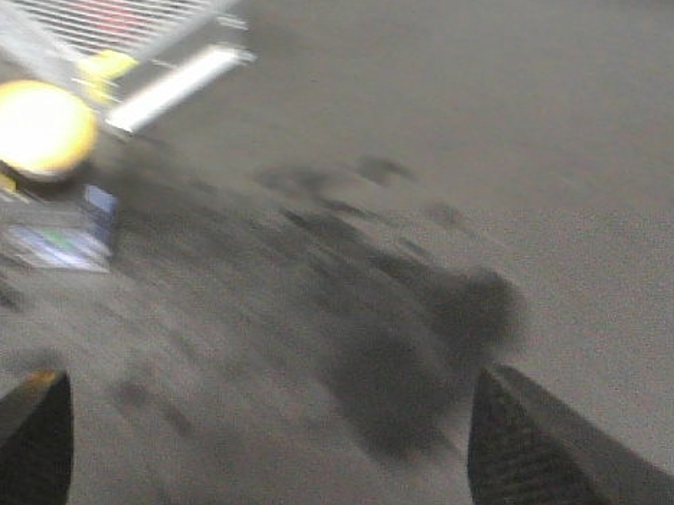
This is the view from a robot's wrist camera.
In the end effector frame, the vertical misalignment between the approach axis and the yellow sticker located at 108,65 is 2.8 centimeters up.
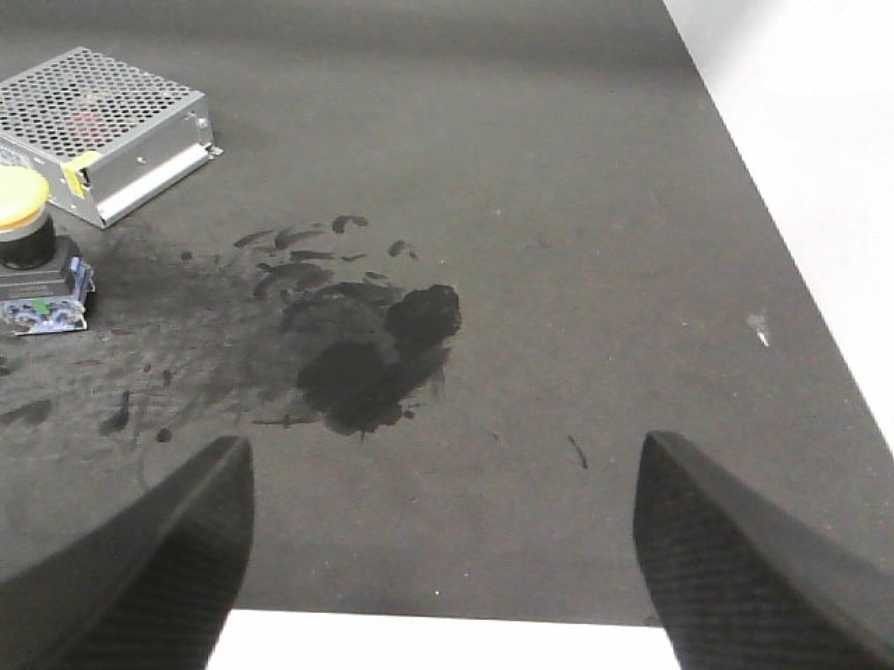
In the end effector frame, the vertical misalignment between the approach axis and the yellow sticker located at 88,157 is 1.4 centimeters up.
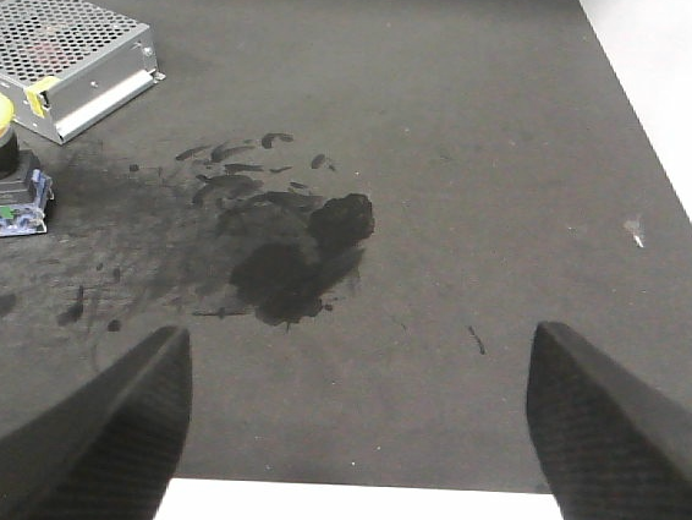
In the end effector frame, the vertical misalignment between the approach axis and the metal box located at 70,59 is 2.4 centimeters up.
